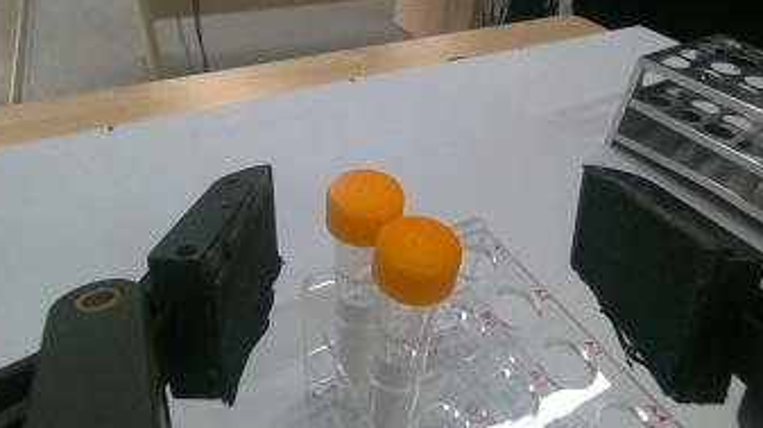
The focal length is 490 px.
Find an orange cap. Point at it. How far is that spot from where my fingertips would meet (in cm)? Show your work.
Where the fingertips would meet: at (419, 201), depth: about 11.2 cm
Orange cap: at (417, 257), depth: about 11.4 cm
Ahead = object depth - fingertip depth = 11.4 - 11.2 = 0.2 cm
Right of the fingertips: about 0.0 cm
Down from the fingertips: about 1.3 cm
Distance = sqrt(ahead^2 + right^2 + down^2) = sqrt(0.2^2 + 0.0^2 + 1.3^2) = 1.3 cm
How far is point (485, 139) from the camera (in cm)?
38.1
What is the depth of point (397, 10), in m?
2.385
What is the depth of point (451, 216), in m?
0.308
